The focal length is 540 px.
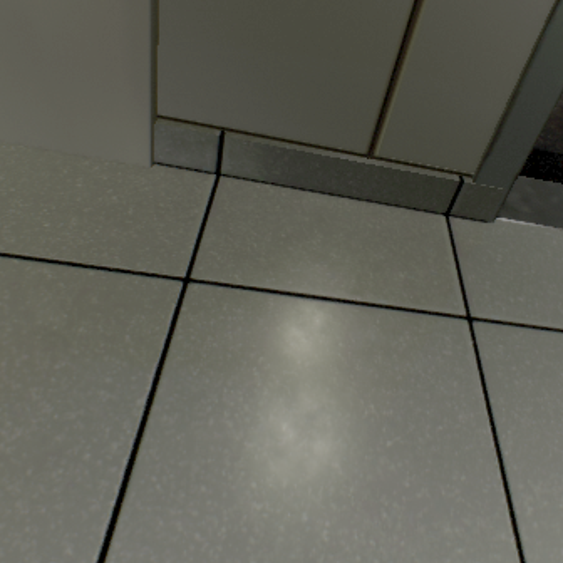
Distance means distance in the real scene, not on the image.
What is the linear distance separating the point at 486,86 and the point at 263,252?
0.52 m

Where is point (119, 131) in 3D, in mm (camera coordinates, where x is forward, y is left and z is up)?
(1052, 301, 291)

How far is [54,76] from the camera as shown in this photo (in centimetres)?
98

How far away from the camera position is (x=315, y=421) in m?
0.81

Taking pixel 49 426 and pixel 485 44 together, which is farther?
pixel 485 44

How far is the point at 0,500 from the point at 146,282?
33 centimetres

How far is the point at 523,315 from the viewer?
38.8 inches

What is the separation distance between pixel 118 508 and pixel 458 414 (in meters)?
0.47

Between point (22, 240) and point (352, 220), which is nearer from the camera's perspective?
point (22, 240)

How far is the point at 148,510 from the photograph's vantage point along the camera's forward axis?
0.72 meters

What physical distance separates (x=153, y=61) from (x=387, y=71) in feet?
1.36

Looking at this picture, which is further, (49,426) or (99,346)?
(99,346)

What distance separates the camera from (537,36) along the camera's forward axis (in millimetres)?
834

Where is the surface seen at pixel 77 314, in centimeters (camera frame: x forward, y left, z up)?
(88, 29, -4)

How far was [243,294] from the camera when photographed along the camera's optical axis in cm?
94

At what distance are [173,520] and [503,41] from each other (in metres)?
0.87

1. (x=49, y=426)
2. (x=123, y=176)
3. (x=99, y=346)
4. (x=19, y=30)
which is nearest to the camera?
(x=49, y=426)

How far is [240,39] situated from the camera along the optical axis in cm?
91

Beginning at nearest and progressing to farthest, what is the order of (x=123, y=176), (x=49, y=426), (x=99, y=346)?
(x=49, y=426), (x=99, y=346), (x=123, y=176)

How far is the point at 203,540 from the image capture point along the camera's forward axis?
703mm

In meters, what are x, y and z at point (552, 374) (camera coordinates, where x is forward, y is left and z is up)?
(0.91, -0.47, -0.16)

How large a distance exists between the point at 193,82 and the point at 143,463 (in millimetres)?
630

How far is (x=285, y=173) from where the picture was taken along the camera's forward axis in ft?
3.62
